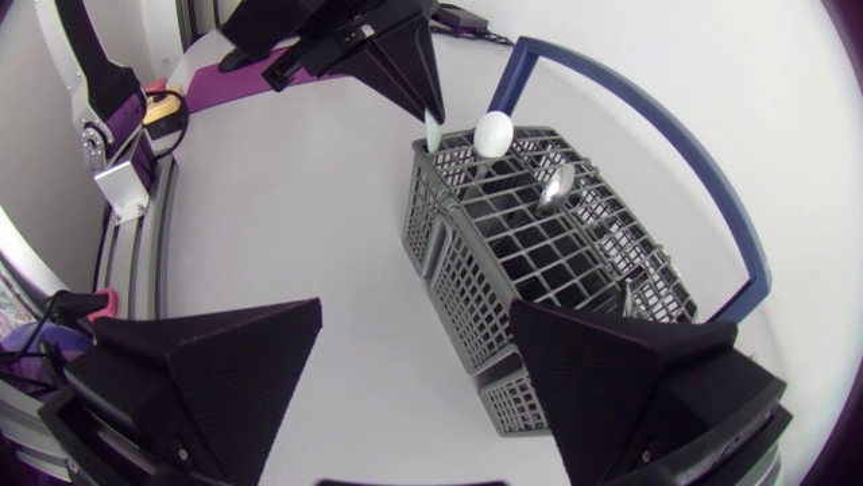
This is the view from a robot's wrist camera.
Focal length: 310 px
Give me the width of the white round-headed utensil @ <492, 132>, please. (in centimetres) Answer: 2.8 cm
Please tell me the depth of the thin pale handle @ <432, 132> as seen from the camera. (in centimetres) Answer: 19.9 cm
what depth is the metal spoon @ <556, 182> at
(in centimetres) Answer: 16.7 cm
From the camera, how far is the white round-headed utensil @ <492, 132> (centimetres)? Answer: 20.2 cm
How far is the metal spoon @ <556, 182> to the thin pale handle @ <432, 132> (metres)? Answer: 0.087 m
